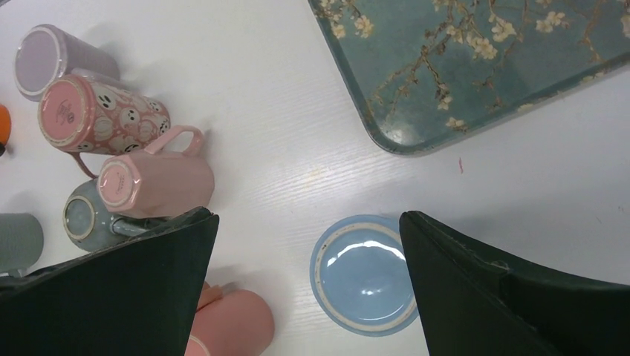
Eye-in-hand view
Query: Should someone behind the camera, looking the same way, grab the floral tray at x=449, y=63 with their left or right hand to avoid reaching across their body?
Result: right
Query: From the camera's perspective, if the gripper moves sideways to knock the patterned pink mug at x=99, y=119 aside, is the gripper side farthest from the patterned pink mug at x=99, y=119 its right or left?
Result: right
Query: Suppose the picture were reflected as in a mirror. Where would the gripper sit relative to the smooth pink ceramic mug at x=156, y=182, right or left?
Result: left
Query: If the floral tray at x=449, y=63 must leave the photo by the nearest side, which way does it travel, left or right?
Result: right
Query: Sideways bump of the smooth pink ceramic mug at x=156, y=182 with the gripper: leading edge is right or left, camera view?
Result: left
